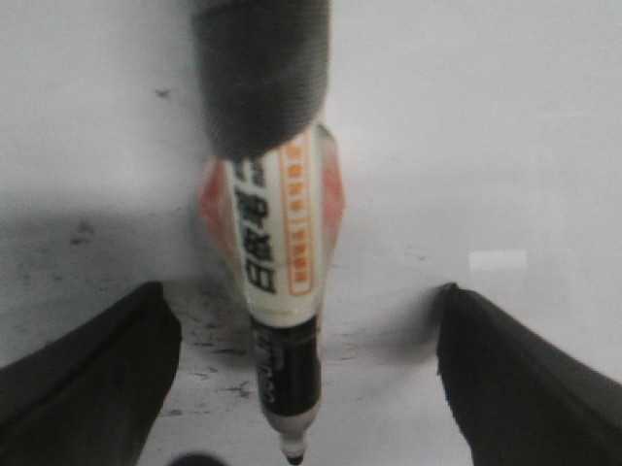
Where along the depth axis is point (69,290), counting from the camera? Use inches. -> 4.7 inches
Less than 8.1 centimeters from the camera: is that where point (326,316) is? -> no
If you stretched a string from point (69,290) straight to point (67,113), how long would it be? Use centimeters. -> 4.8 centimeters
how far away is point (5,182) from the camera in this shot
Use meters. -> 0.102 meters
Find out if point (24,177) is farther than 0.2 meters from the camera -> no
